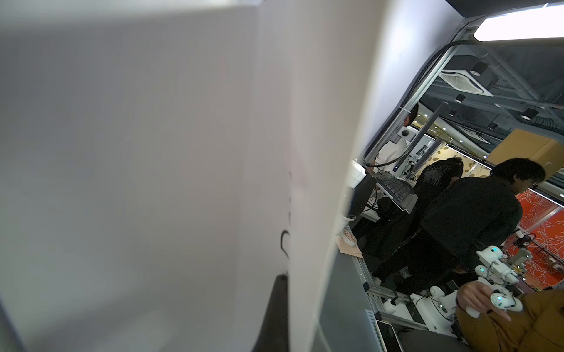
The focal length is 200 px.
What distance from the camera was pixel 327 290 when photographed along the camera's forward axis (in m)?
0.734

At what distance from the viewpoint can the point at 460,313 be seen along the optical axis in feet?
2.498

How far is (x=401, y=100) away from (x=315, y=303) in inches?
32.87

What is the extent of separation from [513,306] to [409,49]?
2.926ft

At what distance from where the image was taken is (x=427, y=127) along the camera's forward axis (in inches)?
25.08

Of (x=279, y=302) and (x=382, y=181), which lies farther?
(x=382, y=181)

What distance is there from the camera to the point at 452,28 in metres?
0.635

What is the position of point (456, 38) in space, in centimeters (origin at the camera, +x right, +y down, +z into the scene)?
(55.0, -40.5, 63.1)

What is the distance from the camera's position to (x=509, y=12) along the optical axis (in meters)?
0.489

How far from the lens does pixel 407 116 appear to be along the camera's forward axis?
0.744m

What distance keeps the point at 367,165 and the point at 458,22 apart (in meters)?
0.504

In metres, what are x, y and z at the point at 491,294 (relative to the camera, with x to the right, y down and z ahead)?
(0.730, 0.401, 0.694)

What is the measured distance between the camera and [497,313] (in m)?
0.690

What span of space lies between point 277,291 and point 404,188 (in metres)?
0.999

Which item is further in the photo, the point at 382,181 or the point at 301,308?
the point at 382,181

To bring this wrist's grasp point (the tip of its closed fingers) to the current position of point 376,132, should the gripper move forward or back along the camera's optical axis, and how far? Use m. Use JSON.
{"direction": "forward", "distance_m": 0.690}

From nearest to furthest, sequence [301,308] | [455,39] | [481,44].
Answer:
1. [301,308]
2. [481,44]
3. [455,39]

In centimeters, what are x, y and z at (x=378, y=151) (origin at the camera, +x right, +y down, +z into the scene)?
(37.8, -8.2, 79.5)

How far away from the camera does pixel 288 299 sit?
78 millimetres

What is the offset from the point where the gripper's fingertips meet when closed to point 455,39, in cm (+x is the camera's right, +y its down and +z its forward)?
(54.7, -45.2, 53.6)

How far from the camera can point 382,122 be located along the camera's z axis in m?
0.769

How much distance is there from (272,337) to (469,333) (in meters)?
1.101

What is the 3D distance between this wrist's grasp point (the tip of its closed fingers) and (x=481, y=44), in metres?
0.801

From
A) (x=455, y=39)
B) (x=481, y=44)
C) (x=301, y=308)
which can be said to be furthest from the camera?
(x=455, y=39)
